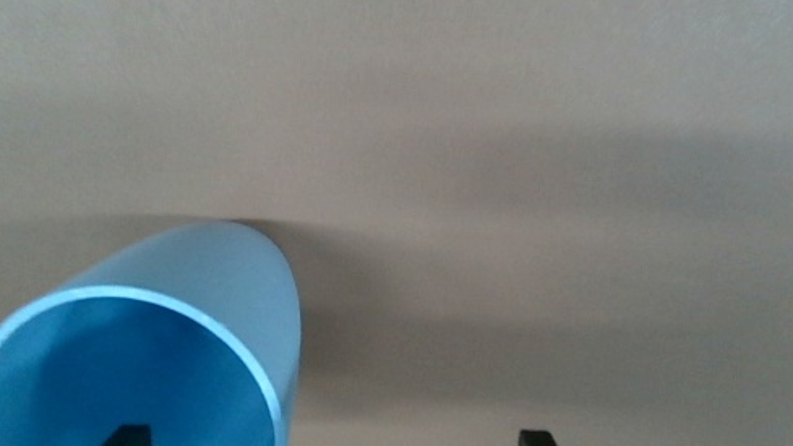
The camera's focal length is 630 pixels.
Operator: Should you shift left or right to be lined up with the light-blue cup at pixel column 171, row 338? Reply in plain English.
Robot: To reach the light-blue cup at pixel column 171, row 338, the hand has to go left.
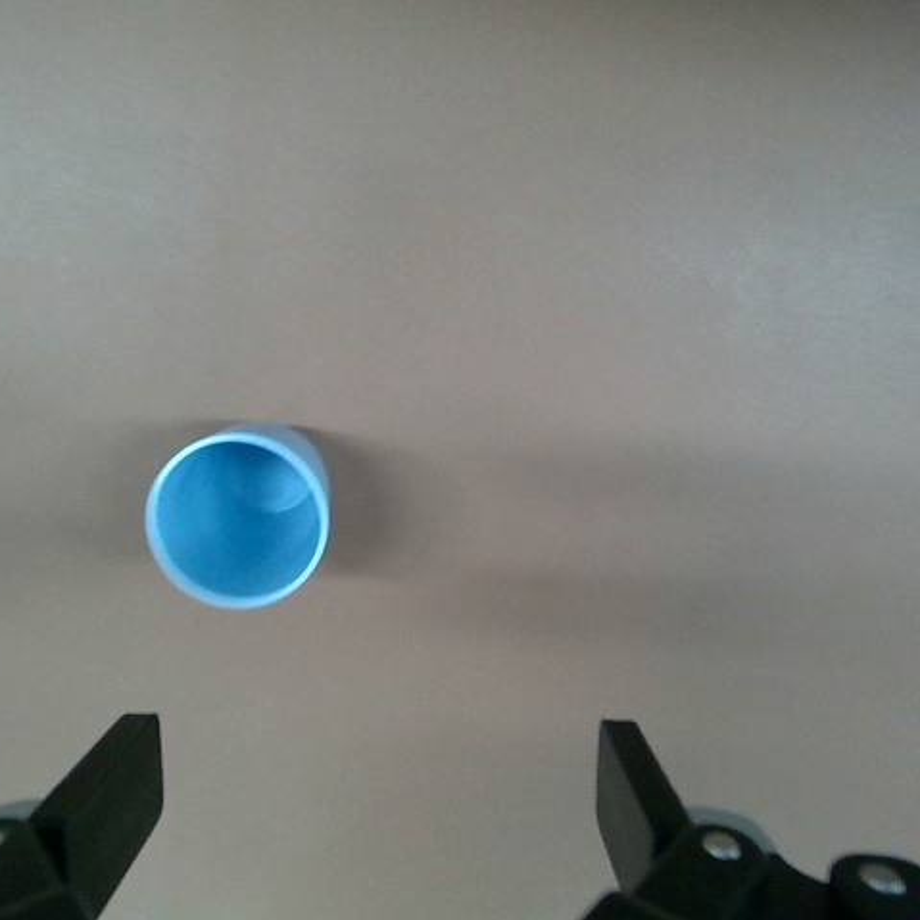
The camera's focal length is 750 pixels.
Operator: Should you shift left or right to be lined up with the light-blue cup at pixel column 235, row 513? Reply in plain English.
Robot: To reach the light-blue cup at pixel column 235, row 513, the hand has to go left.
